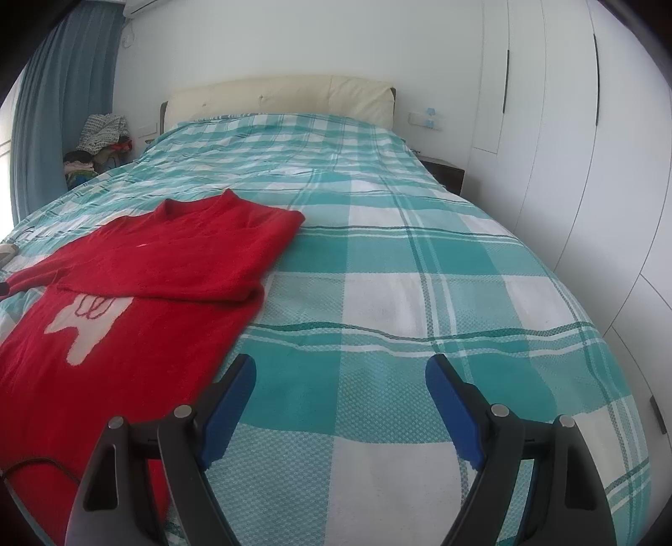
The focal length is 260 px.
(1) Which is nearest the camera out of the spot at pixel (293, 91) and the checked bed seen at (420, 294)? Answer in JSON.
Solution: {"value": "checked bed seen at (420, 294)"}
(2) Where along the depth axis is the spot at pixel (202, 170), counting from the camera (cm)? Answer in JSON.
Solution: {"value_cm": 75.5}
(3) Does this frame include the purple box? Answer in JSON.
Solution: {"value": false}
